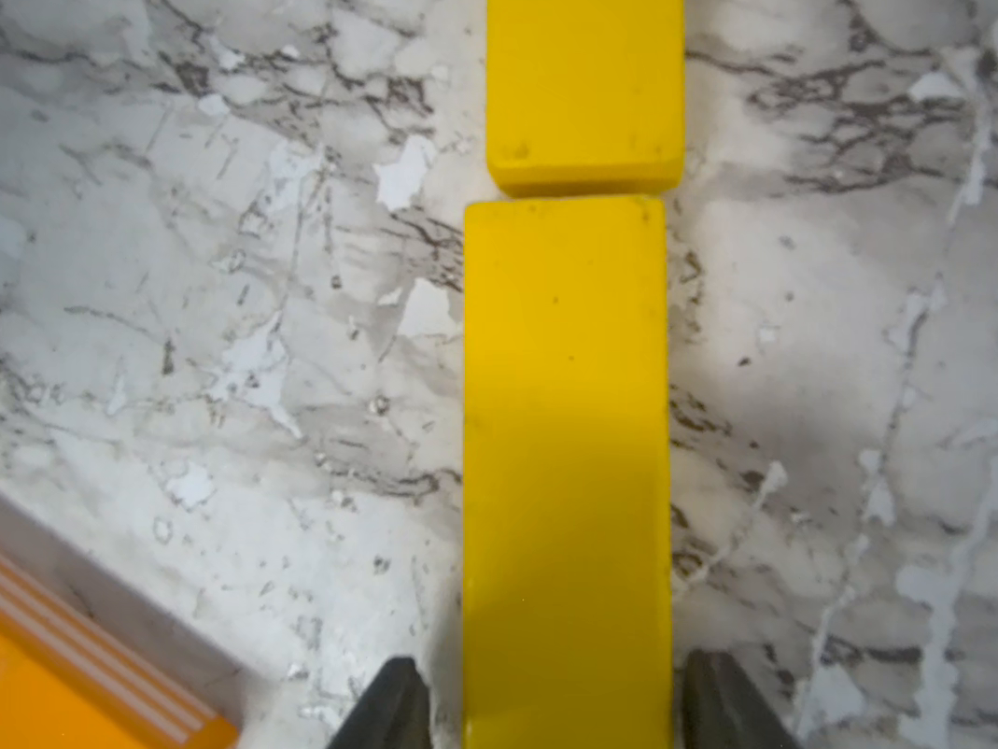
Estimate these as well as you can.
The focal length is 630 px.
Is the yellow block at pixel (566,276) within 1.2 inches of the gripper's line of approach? No
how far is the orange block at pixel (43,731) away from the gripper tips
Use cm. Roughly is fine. 8 centimeters
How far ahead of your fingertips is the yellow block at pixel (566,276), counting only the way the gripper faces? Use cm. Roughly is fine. 2 centimeters
